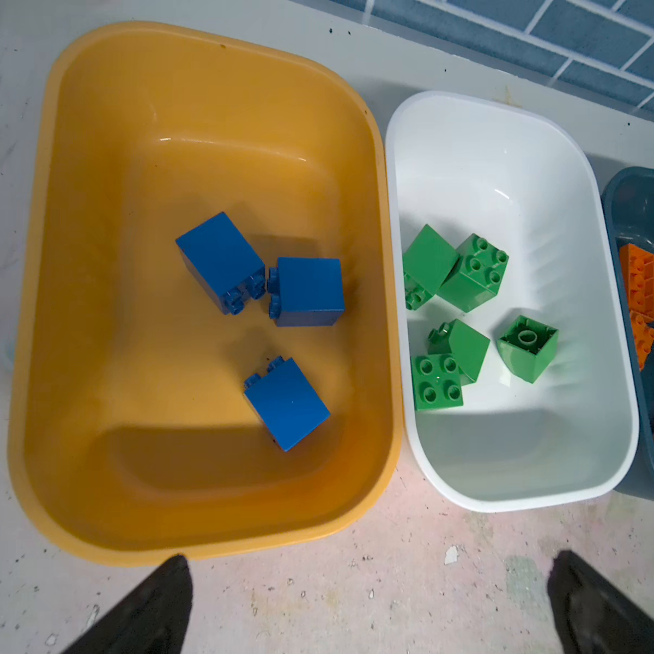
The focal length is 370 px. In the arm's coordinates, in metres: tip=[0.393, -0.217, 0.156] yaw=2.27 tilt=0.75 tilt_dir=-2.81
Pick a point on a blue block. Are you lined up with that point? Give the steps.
Blue block: pixel (290, 407)
Spot straight below the gripper: (304, 509)
Offset right in the picture: about -0.007 m
Offset up in the picture: about 0.048 m
Picture right, in the arm's axes = (cos(yaw), sin(yaw)) = (cos(2.27), sin(2.27)) = (-0.644, 0.765)
Picture up, in the arm's axes = (-sin(yaw), cos(yaw)) = (-0.765, -0.644)
Move = offset right * picture right + offset up * picture up = -0.007 * (-0.644, 0.765) + 0.048 * (-0.765, -0.644) = (-0.032, -0.036) m
Goal = tip + move = (0.393, -0.217) + (-0.032, -0.036) = (0.361, -0.253) m
Length of the move = sqrt((-0.032)^2 + (-0.036)^2) = 0.048 m
Lined up (within 0.02 m)? 0.048 >= 0.02, so no
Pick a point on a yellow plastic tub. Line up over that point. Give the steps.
Yellow plastic tub: pixel (192, 126)
Spot straight below the gripper: (304, 509)
Offset right in the picture: about -0.075 m
Offset up in the picture: about 0.216 m
Picture right, in the arm's axes = (cos(yaw), sin(yaw)) = (cos(2.27), sin(2.27)) = (-0.644, 0.765)
Picture up, in the arm's axes = (-sin(yaw), cos(yaw)) = (-0.765, -0.644)
Move = offset right * picture right + offset up * picture up = -0.075 * (-0.644, 0.765) + 0.216 * (-0.765, -0.644) = (-0.117, -0.196) m
Goal = tip + move = (0.393, -0.217) + (-0.117, -0.196) = (0.276, -0.413) m
Length of the move = sqrt((-0.117)^2 + (-0.196)^2) = 0.228 m
Lined up to begin with (within 0.02 m)? 0.228 >= 0.02, so no
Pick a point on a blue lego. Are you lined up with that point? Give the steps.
Blue lego: pixel (304, 284)
Spot straight below the gripper: (304, 509)
Offset right in the picture: about -0.002 m
Offset up in the picture: about 0.116 m
Picture right, in the arm's axes = (cos(yaw), sin(yaw)) = (cos(2.27), sin(2.27)) = (-0.644, 0.765)
Picture up, in the arm's axes = (-sin(yaw), cos(yaw)) = (-0.765, -0.644)
Move = offset right * picture right + offset up * picture up = -0.002 * (-0.644, 0.765) + 0.116 * (-0.765, -0.644) = (-0.087, -0.076) m
Goal = tip + move = (0.393, -0.217) + (-0.087, -0.076) = (0.306, -0.293) m
Length of the move = sqrt((-0.087)^2 + (-0.076)^2) = 0.116 m
Lined up (within 0.02 m)? 0.116 >= 0.02, so no
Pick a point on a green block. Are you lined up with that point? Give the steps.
Green block: pixel (530, 339)
Spot straight below the gripper: (304, 509)
Offset right in the picture: about 0.173 m
Offset up in the picture: about 0.102 m
Picture right, in the arm's axes = (cos(yaw), sin(yaw)) = (cos(2.27), sin(2.27)) = (-0.644, 0.765)
Picture up, in the arm's axes = (-sin(yaw), cos(yaw)) = (-0.765, -0.644)
Move = offset right * picture right + offset up * picture up = 0.173 * (-0.644, 0.765) + 0.102 * (-0.765, -0.644) = (-0.189, 0.067) m
Goal = tip + move = (0.393, -0.217) + (-0.189, 0.067) = (0.204, -0.150) m
Length of the move = sqrt((-0.189)^2 + 0.067^2) = 0.201 m
Lined up (within 0.02 m)? 0.201 >= 0.02, so no
